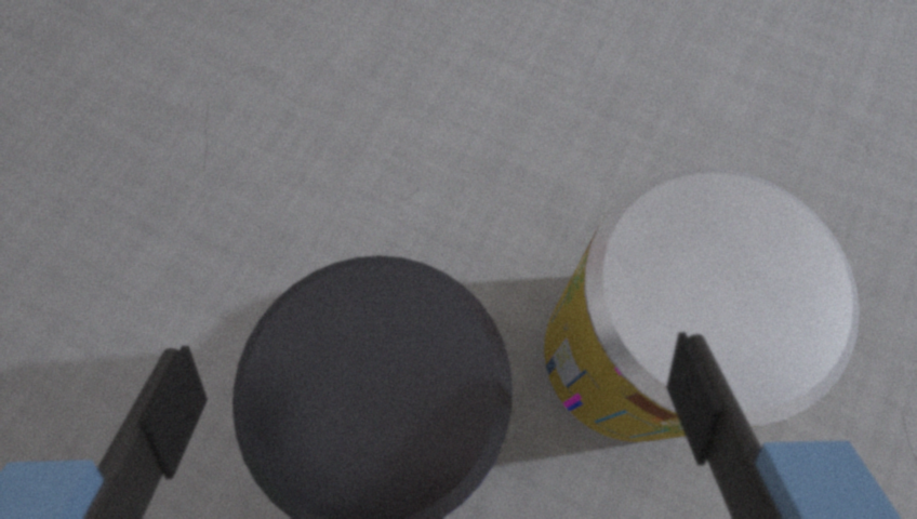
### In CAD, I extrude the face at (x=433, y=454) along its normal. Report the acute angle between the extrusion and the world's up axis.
0 deg

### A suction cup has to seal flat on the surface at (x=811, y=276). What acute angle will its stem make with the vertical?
0 deg

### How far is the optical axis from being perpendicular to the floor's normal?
71 deg

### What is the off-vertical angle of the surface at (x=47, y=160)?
90 deg

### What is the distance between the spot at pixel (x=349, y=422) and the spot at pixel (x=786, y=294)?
12.0 cm

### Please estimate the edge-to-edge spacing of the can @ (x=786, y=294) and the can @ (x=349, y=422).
2.5 cm

